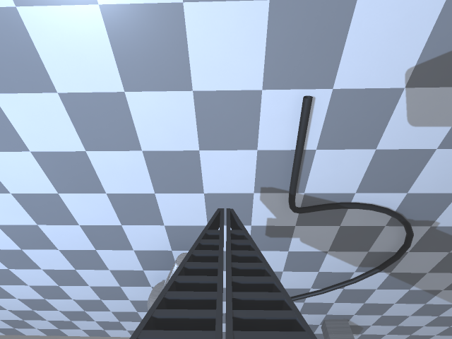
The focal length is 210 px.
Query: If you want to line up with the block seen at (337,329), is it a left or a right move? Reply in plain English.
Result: Looks like right.
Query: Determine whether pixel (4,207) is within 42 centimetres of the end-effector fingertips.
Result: Yes
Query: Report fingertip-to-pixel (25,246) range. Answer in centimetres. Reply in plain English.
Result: I estimate 24.1 centimetres.
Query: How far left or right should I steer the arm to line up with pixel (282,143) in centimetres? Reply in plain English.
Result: About 3.9 centimetres right.
